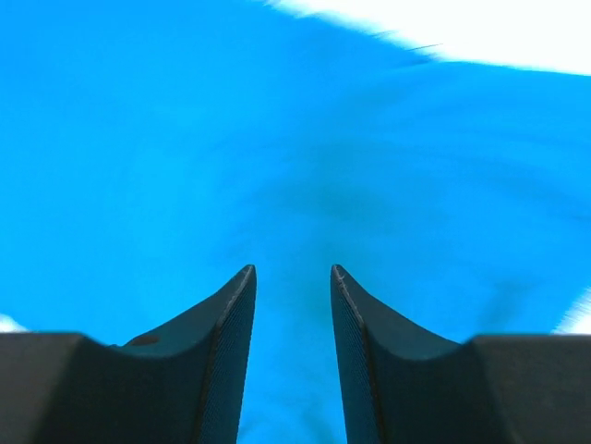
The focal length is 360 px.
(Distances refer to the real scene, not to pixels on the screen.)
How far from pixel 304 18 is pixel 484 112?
0.110m

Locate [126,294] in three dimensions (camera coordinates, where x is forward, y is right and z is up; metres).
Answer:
(0.292, -0.137, -0.055)

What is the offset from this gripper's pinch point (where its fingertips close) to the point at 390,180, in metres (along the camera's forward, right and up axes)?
(0.065, 0.057, 0.046)

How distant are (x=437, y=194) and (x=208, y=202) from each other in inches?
5.79

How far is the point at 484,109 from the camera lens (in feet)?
0.628

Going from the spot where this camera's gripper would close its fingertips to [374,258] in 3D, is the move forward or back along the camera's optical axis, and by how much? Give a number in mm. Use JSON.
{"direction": "forward", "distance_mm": 82}

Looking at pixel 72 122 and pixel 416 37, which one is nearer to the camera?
pixel 416 37

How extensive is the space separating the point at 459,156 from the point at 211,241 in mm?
168

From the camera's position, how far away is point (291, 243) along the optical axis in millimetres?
242

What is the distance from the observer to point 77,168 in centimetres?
26.6

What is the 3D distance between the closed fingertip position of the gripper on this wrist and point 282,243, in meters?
0.095

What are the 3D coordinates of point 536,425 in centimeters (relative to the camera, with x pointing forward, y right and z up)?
(2.9, 2.0, -1.6)

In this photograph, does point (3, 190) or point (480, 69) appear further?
point (3, 190)

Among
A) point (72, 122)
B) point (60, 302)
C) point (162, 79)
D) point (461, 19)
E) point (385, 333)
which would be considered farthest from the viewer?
point (60, 302)

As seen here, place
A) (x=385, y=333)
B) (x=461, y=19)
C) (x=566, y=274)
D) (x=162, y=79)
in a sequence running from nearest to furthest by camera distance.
1. (x=385, y=333)
2. (x=461, y=19)
3. (x=566, y=274)
4. (x=162, y=79)

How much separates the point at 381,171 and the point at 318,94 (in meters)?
0.058

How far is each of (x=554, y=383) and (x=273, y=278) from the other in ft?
0.746

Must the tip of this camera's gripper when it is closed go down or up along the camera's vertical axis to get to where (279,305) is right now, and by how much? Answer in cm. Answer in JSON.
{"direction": "down", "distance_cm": 3.8}

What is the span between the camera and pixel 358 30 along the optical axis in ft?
0.639

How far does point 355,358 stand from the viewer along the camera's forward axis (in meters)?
0.086

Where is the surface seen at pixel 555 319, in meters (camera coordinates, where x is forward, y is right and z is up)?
(0.216, 0.156, -0.056)

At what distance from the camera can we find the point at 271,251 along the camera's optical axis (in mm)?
247

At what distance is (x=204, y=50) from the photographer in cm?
21.7

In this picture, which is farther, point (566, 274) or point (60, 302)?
point (60, 302)

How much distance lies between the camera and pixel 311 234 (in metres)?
0.237

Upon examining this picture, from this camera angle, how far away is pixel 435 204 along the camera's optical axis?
0.697 ft

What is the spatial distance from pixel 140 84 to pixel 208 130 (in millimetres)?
54
